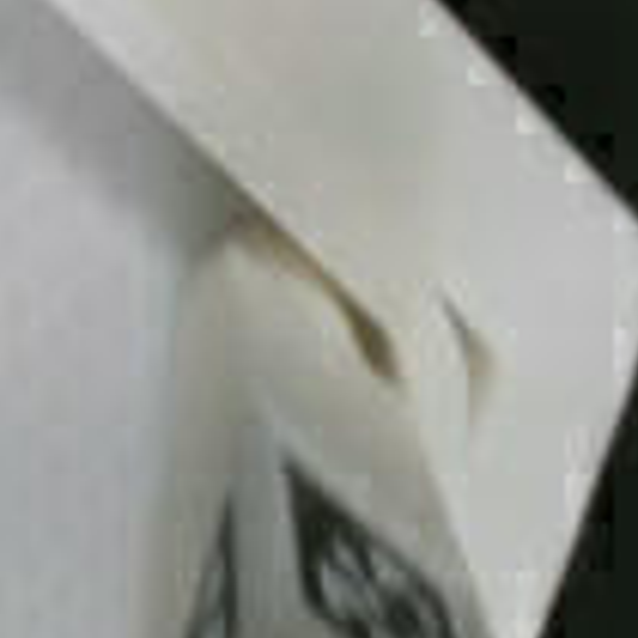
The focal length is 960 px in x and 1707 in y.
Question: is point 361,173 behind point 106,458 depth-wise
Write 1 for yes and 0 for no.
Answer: 0

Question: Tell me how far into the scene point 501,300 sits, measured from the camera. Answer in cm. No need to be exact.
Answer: ~15 centimetres.

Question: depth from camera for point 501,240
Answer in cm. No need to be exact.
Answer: ~15 centimetres.

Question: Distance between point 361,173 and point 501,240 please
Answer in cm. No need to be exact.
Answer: ~2 centimetres.

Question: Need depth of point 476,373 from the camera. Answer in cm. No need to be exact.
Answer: ~15 centimetres.

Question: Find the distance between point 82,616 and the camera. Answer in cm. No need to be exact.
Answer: ~18 centimetres.

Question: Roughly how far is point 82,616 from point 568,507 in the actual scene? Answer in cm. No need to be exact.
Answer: ~9 centimetres.

